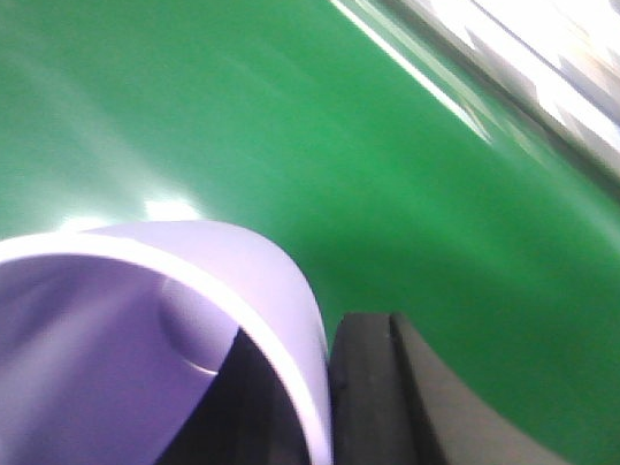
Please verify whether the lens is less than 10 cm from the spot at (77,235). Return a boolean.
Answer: true
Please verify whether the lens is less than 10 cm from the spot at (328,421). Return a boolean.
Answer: true
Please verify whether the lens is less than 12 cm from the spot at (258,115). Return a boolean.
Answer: false
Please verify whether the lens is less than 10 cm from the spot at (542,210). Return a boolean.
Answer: false
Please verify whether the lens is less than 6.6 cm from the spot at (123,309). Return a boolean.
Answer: false
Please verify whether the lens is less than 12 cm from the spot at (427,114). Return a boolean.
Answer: false
